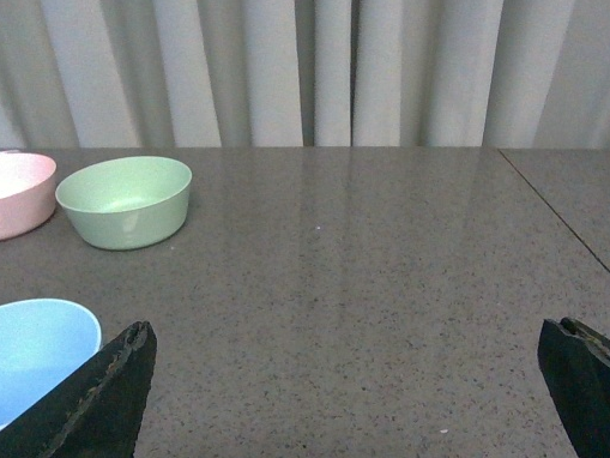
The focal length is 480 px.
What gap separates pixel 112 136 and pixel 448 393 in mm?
530

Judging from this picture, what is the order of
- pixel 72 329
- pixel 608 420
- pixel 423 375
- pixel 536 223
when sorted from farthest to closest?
pixel 536 223
pixel 423 375
pixel 72 329
pixel 608 420

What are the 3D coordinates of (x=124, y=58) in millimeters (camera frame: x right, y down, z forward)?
(-226, -213, 585)

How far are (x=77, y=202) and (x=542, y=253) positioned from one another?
0.419 m

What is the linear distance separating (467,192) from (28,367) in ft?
1.429

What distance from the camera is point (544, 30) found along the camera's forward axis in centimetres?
55.6

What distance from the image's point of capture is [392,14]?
0.537 metres

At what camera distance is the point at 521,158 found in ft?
1.975

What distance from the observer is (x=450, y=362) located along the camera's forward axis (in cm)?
30.4

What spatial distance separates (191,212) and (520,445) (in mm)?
342

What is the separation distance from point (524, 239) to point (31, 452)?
0.438 metres

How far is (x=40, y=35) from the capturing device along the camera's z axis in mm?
563

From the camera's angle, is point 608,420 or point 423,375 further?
point 423,375

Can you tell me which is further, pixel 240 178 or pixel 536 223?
pixel 240 178

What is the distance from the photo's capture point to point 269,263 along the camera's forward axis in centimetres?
39.7

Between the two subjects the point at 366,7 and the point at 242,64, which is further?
the point at 242,64

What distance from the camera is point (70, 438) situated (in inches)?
2.67

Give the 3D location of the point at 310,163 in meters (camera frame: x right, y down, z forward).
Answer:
(0.007, -0.079, 0.581)

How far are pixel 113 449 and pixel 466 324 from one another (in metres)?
0.294

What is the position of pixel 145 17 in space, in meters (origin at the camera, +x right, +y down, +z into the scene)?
(-0.190, -0.253, 0.560)

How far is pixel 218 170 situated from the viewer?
56.4 centimetres

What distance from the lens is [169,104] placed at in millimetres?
616

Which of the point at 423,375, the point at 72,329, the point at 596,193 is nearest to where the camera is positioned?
the point at 72,329
